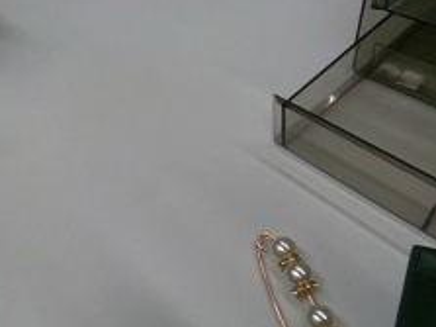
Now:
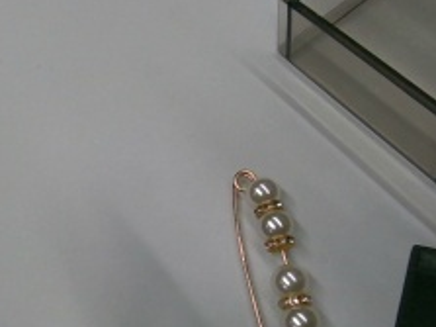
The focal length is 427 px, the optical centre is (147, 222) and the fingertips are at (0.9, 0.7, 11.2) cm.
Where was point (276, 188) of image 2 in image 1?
[294, 244]
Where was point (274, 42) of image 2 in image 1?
[271, 134]
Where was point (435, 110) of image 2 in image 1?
[409, 171]
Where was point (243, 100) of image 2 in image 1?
[252, 180]
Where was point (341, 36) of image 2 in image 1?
[326, 123]
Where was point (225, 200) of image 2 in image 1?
[250, 260]
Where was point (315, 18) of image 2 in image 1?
[304, 113]
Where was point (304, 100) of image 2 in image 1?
[302, 176]
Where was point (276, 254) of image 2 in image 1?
[303, 299]
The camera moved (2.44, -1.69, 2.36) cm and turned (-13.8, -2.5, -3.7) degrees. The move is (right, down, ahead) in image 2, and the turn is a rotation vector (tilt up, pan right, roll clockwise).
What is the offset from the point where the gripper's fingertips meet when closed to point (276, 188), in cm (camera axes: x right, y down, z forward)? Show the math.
Match in image 1: (294, 244)
Lens distortion: small
Without the rotation = (294, 244) rotated by (13.8, 2.5, 3.7) degrees = (319, 150)
Parallax in x = 319 − 276 = 43 px
Pixels from centre = 319 − 147 = 172 px
Depth = (focal length × move right − pixels from centre × move ahead) ÷ parallax = (427 × 2.44 − 172 × 2.36) ÷ 43 = (1041.88 − 405.92) ÷ 43 = 635.96 ÷ 43 = 14.8 cm
Right of the camera = (x − centre x) × depth ÷ focal length = (276 − 147) × 14.8 ÷ 427 = 4.5 cm
Down from the camera = (y − centre y) × depth ÷ focal length = (188 − 222) × 14.8 ÷ 427 = -1.2 cm
Offset = (right, down, depth) − fingertips = (4.5, -1.2, 14.8) − (0.9, 0.7, 11.2) = (3.6, -1.9, 3.6) cm
Between the fingers? no
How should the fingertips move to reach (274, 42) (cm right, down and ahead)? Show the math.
Match in image 1: (271, 134)
Lens distortion: small
Without the rotation = (271, 134) rotated by (13.8, 2.5, 3.7) degrees = (312, 27)
Parallax in x = 312 − 274 = 38 px
Pixels from centre = 312 − 147 = 165 px
Depth = (focal length × move right − pixels from centre × move ahead) ÷ parallax = (427 × 2.44 − 165 × 2.36) ÷ 38 = (1041.88 − 389.4) ÷ 38 = 652.48 ÷ 38 = 17.2 cm
Right of the camera = (x − centre x) × depth ÷ focal length = (274 − 147) × 17.2 ÷ 427 = 5.1 cm
Down from the camera = (y − centre y) × depth ÷ focal length = (42 − 222) × 17.2 ÷ 427 = -7.3 cm
Offset = (right, down, depth) − fingertips = (5.1, -7.3, 17.2) − (0.9, 0.7, 11.2) = (4.2, -8.0, 6.0) cm
Between the fingers? no
